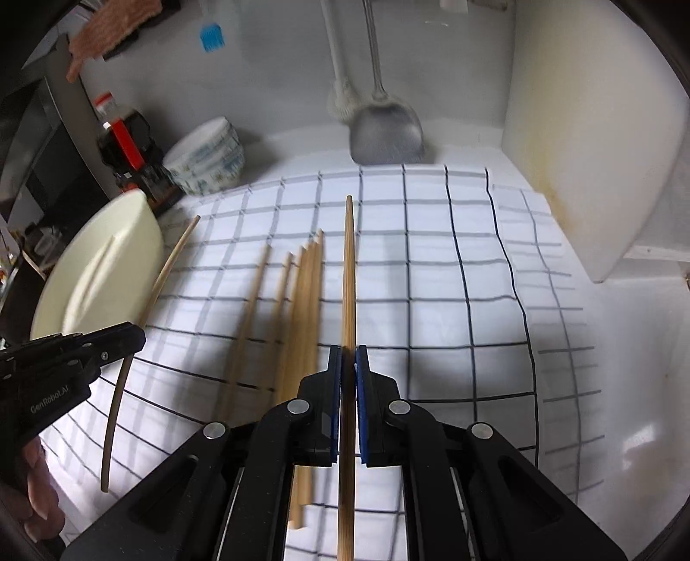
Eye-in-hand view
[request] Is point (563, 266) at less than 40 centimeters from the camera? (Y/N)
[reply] Y
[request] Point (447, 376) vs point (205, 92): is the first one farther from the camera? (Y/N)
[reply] N
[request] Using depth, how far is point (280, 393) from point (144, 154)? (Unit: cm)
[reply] roughly 41.9 centimeters
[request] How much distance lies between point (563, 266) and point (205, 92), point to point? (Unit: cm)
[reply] roughly 53.2 centimeters
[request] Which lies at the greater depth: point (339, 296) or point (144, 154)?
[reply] point (144, 154)
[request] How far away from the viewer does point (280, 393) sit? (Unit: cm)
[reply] roughly 17.6 centimeters
